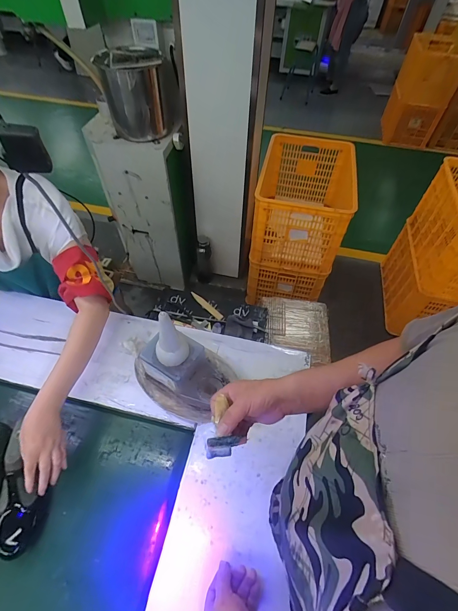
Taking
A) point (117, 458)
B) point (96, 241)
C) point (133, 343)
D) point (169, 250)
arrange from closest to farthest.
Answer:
point (117, 458) → point (133, 343) → point (169, 250) → point (96, 241)

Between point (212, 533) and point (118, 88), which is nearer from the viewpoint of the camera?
point (212, 533)

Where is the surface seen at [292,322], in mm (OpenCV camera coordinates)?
(233, 63, 1114)

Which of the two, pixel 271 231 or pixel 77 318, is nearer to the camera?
pixel 77 318

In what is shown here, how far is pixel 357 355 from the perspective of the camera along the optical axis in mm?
485

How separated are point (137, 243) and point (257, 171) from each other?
82.9 centimetres

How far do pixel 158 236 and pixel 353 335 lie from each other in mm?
1427

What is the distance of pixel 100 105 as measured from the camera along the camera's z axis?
1402 mm

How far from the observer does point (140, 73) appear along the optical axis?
1115 millimetres

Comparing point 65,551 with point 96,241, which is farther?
point 96,241

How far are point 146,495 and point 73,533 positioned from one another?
150 millimetres

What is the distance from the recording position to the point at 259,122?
5.372 feet

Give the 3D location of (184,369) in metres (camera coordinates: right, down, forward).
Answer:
(-0.094, 0.137, 0.650)

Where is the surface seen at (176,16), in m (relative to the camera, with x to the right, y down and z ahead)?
(-0.183, -1.010, 1.063)

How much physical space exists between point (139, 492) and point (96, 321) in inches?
15.60

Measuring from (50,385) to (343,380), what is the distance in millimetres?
588

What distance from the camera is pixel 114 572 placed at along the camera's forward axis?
595 millimetres

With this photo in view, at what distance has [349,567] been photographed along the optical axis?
0.232m

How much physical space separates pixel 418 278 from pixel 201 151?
1.335 metres

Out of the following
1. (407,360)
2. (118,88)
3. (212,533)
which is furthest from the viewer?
(118,88)

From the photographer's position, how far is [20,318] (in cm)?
86.4

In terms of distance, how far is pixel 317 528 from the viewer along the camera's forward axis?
280mm

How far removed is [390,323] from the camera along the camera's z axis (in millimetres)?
1913
